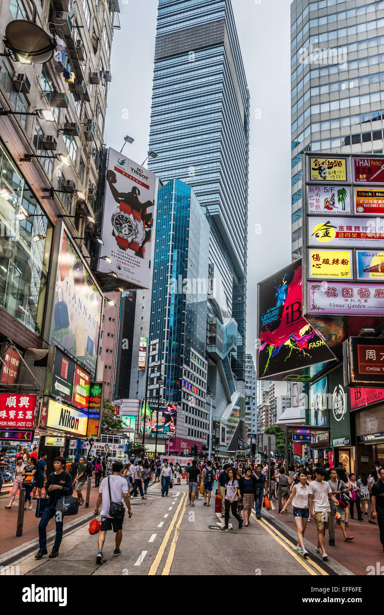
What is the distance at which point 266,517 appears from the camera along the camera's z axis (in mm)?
18062

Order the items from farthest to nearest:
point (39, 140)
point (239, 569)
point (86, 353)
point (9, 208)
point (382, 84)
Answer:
point (382, 84) → point (86, 353) → point (39, 140) → point (9, 208) → point (239, 569)

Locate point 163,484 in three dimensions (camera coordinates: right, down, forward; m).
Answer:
(-1.42, 8.88, 24.66)

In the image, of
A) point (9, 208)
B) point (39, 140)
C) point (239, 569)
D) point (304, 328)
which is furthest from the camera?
point (304, 328)

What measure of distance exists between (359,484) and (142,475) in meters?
11.5

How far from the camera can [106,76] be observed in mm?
33344

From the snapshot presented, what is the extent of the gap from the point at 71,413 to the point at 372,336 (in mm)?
13987

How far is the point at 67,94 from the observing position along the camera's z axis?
23156mm

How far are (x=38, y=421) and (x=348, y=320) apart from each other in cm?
1207

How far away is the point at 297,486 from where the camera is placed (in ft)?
35.9

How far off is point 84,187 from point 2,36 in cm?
1309

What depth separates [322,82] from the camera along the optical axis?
60.0 meters

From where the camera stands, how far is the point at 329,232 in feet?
63.2

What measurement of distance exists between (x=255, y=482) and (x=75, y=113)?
19.6m

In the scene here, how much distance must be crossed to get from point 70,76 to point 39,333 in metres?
11.4

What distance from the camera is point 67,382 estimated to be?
2169cm

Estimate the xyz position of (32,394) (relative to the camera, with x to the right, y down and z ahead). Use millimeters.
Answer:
(-4356, 2396, 13453)

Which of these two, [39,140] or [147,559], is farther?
[39,140]

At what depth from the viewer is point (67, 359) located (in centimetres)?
2173

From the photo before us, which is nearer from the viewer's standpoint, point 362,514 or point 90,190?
point 362,514

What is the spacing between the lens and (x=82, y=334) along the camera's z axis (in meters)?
25.1

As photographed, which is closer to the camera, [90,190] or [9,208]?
[9,208]

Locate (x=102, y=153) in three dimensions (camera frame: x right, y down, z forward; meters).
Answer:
(-5.80, -10.05, 31.97)
